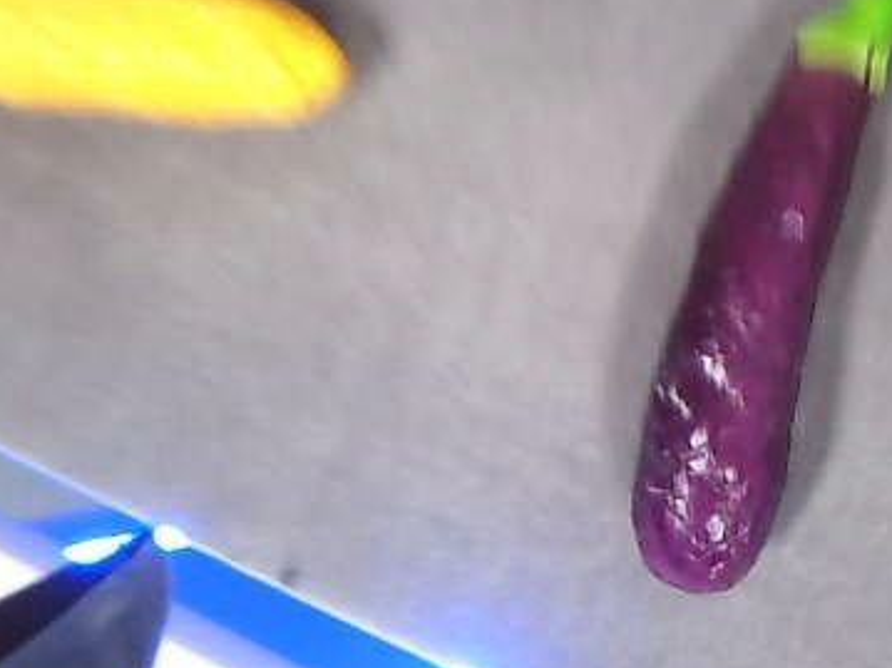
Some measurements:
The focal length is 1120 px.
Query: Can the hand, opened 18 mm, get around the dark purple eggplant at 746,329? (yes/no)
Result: no
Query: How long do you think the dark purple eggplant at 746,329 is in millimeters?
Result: 163 mm
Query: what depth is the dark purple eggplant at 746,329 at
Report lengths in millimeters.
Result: 289 mm
